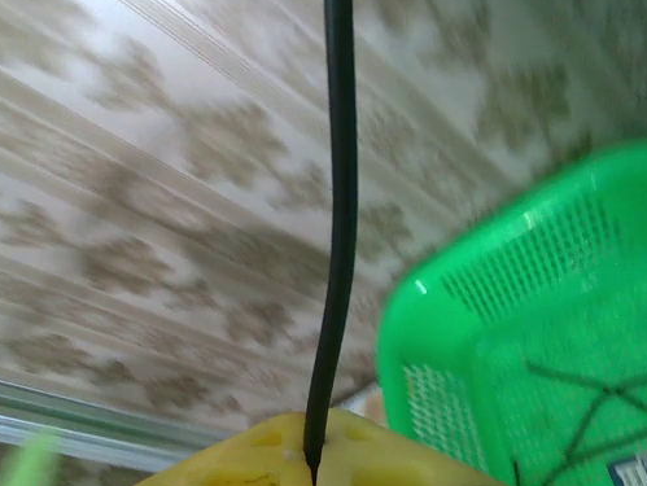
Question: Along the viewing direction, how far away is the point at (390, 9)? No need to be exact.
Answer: 28 cm

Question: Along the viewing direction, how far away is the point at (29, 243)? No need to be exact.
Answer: 36 cm

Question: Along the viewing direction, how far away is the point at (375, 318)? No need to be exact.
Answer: 48 cm

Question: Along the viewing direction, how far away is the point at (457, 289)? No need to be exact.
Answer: 43 cm

